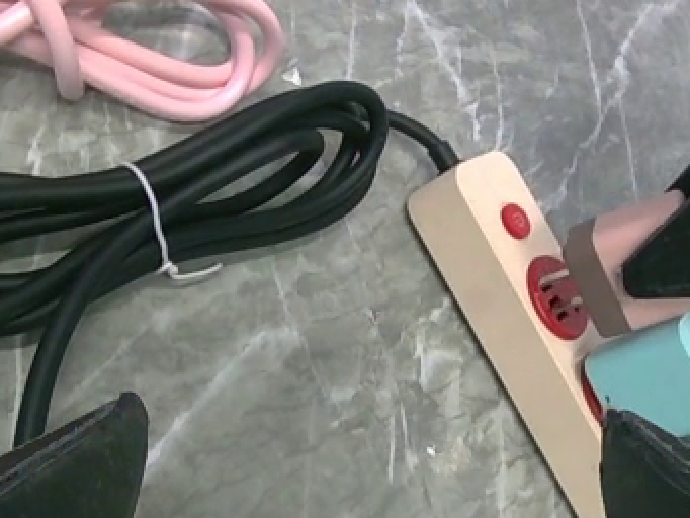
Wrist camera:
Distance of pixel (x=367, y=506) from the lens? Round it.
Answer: The distance between the lens and pixel (x=367, y=506) is 27 centimetres.
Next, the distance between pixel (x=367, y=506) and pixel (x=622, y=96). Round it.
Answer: In the real scene, pixel (x=367, y=506) and pixel (x=622, y=96) are separated by 30 centimetres, point to point.
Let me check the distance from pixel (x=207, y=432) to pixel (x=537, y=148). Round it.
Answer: A straight line from pixel (x=207, y=432) to pixel (x=537, y=148) would be 23 centimetres long.
